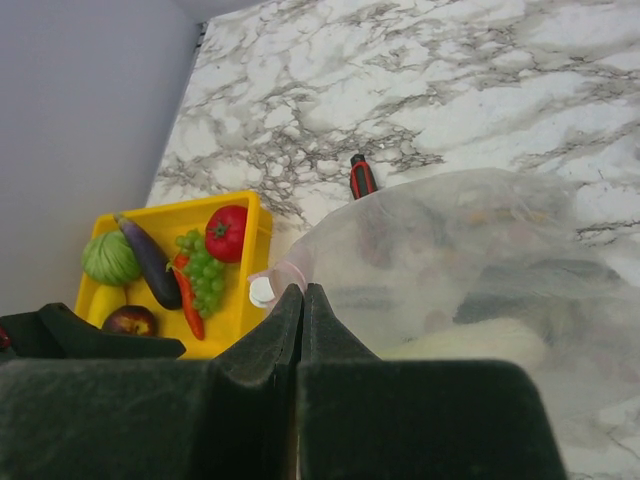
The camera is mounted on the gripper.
Query: From where this photo was taken, how far away is pixel (512, 103) (centimetres)?
Result: 45.7 cm
Query: distance camera pixel (269, 203)
I need it in centimetres.
Result: 59.8 cm
Query: how far away is pixel (295, 336) from the camera in this shot
I need it in centimetres.
Result: 9.6 cm
